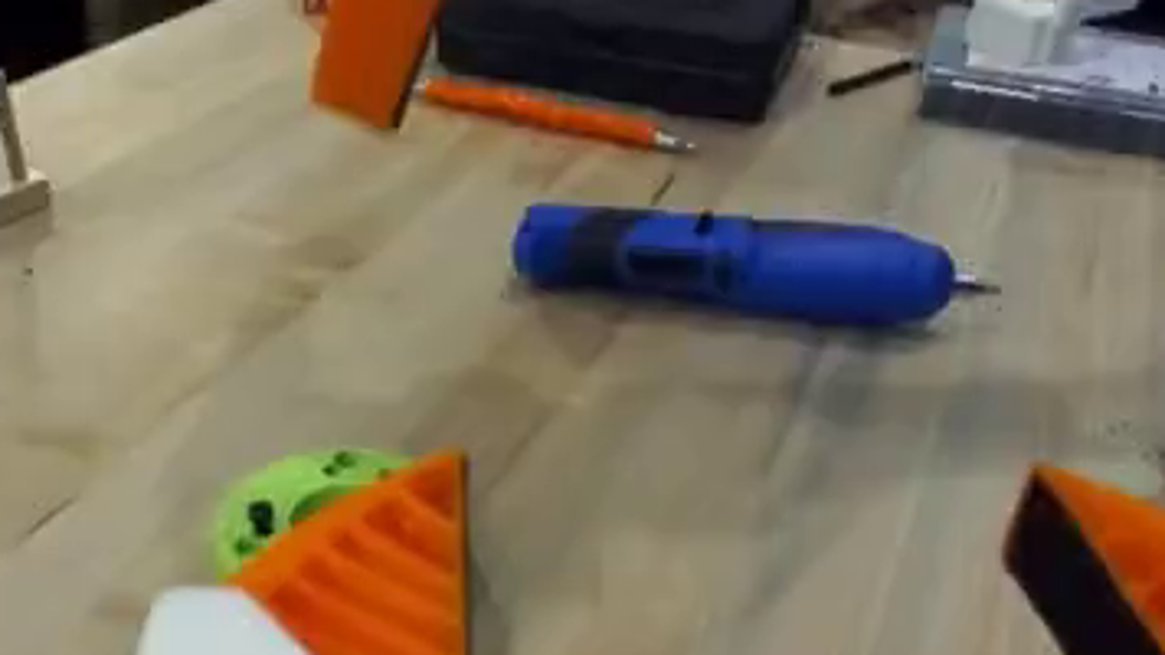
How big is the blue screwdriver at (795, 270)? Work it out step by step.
Real size ≈ 23.7 cm
Opposite edges: (511, 247), (978, 286)
Size in the image = sqrt((978 - 511)^2 + (286 - 247)^2) = 469 px
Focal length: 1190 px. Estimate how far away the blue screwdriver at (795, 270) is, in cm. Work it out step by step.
Depth = focal length * real size / size in the image = 1190 * 23.7 / 469 = 60.1 cm
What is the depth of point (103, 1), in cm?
239.4
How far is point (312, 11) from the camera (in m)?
0.921
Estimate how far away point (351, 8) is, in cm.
25.6
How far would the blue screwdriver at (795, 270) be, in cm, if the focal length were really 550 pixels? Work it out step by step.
Depth = focal length * real size / size in the image = 550 * 23.7 / 469 = 27.8 cm
